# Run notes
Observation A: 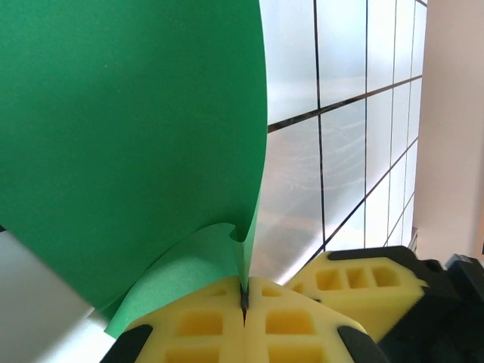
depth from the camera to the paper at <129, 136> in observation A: 9.1 cm.
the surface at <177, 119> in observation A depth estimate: 10.4 cm.
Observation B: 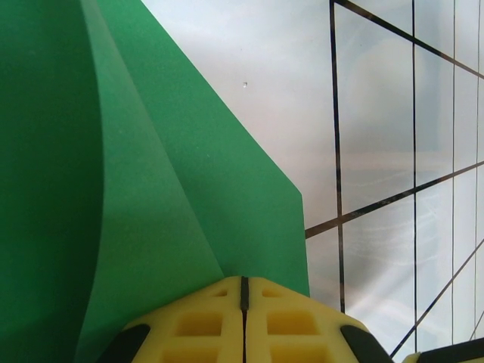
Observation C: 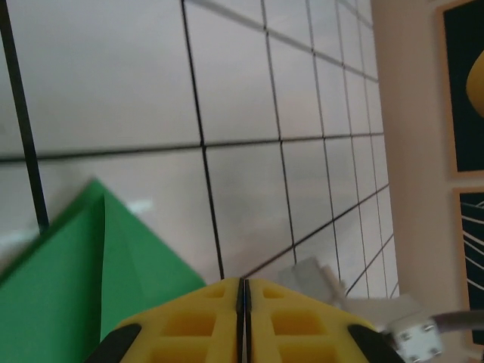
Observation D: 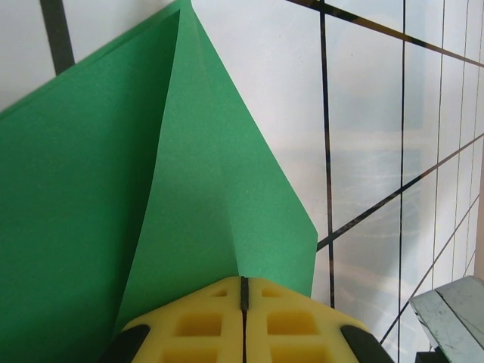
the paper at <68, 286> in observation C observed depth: 12.9 cm.
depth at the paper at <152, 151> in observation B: 7.1 cm.
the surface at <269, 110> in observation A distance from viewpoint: 15.2 cm.
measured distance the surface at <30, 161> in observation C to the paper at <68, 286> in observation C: 5.6 cm.
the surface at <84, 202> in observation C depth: 13.8 cm.
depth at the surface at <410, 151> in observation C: 60.2 cm.
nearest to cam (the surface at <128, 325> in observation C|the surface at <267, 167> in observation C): The surface at <128, 325> in observation C.
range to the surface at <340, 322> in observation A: 6.5 cm.
